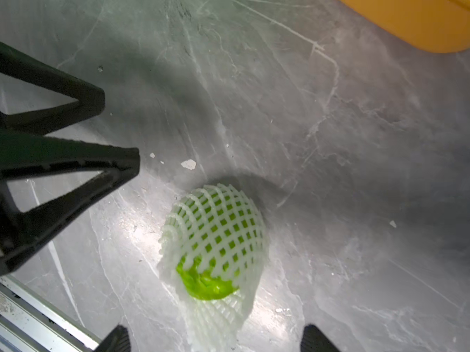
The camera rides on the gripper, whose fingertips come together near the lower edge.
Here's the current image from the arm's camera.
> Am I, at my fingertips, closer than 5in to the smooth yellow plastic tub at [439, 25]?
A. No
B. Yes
A. No
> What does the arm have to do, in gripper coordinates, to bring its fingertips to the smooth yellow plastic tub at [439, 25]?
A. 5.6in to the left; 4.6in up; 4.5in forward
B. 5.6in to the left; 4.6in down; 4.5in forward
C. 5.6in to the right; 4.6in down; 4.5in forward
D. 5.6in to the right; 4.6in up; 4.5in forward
D. 5.6in to the right; 4.6in up; 4.5in forward
